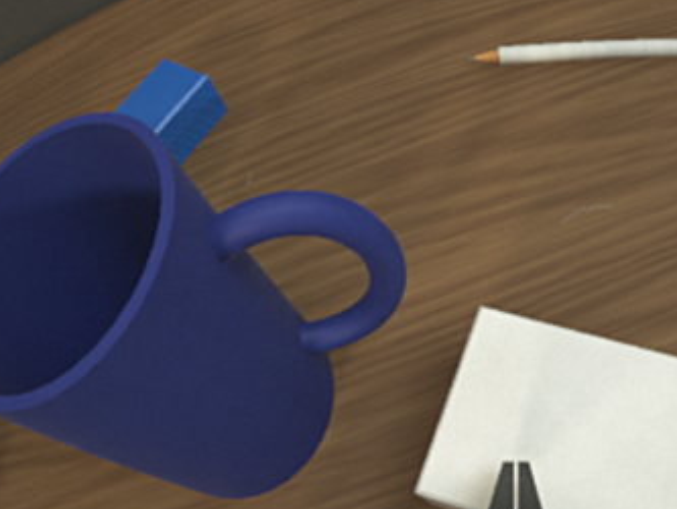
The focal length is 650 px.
Operator: how far is pixel (200, 125) from the mug near (186, 330) in real life
Tell me briefly.
Robot: Roughly 16.5 cm in a straight line.
Operator: how far is the block near (576, 434) from the pen near (633, 49) in real life
Tell me briefly.
Robot: Roughly 16.5 cm in a straight line.
Operator: how far is pixel (84, 23) from pixel (409, 479) in real life
Tell me briefly.
Robot: Roughly 32.8 cm in a straight line.
Operator: From the camera's point of view, is the mug near (186, 330) more than 17 cm away? Answer yes or no.
Robot: no
Operator: What depth does the camera see pixel (409, 479) at? Tell me briefly.
Robot: The depth is 18.8 cm.
Operator: What's farther from the viewpoint: the pen near (633, 49) or the block near (576, 434)? Tell me briefly.
Robot: The pen is deeper.
Operator: What is the depth value of pixel (535, 7)? Tell me briefly.
Robot: Looks like 26.8 cm.
